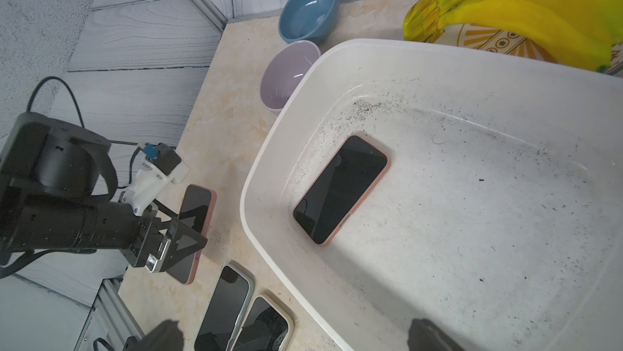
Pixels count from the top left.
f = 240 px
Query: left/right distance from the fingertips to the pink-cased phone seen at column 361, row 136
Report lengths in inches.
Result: Right by 3 in
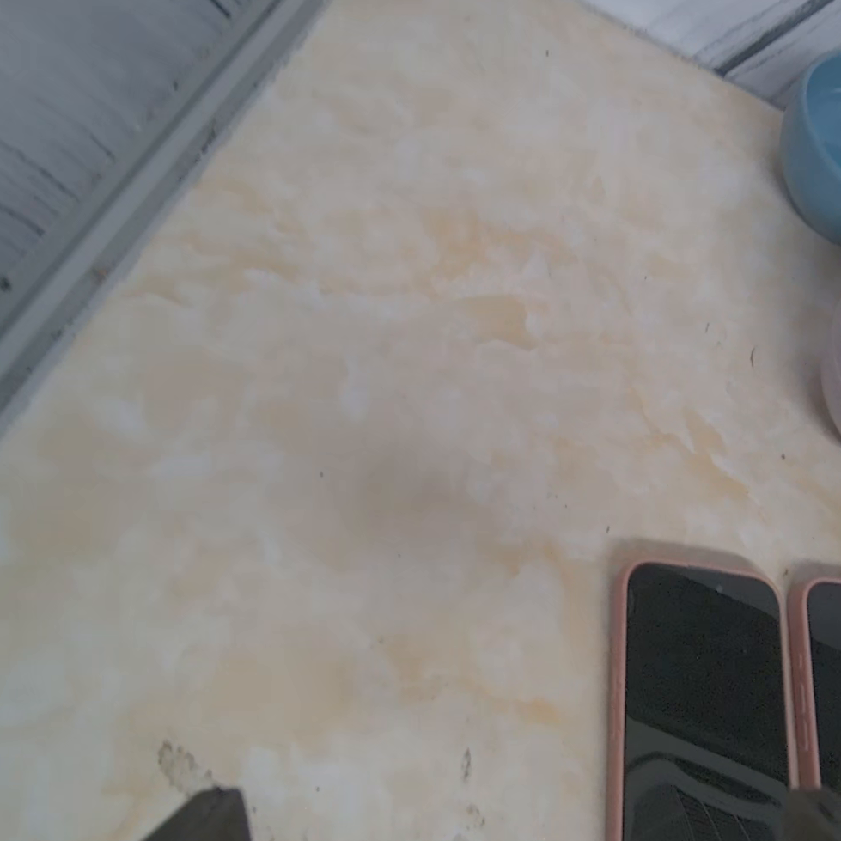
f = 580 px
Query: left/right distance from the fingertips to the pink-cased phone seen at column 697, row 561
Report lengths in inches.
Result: Right by 4 in
